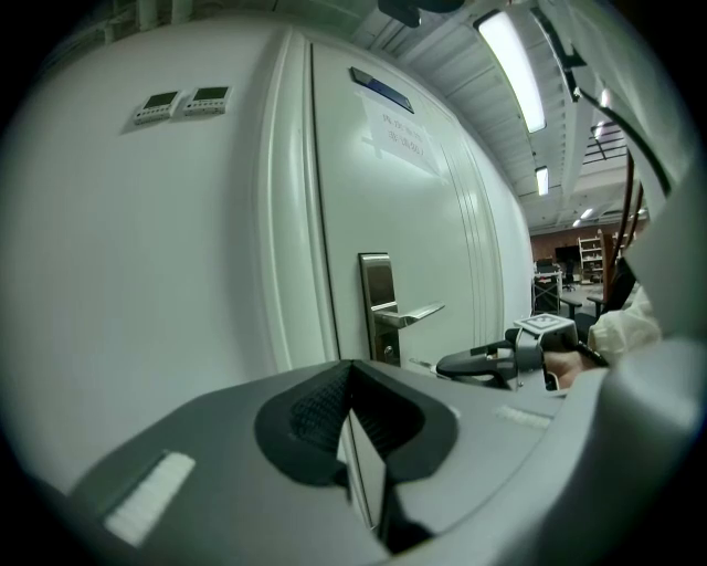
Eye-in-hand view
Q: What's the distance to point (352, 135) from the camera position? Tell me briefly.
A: It's roughly 30.4 centimetres from the lens.
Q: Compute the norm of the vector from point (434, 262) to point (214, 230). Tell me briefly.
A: Around 47.0 centimetres.
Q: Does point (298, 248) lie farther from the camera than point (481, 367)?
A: yes
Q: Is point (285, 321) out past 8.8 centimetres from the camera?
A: yes
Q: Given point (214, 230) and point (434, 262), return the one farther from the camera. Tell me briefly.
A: Point (434, 262) is the more distant one.
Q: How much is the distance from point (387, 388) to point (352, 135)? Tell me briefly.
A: Close to 45.1 centimetres.
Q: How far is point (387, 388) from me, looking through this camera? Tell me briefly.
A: Depth: 7.2 centimetres.
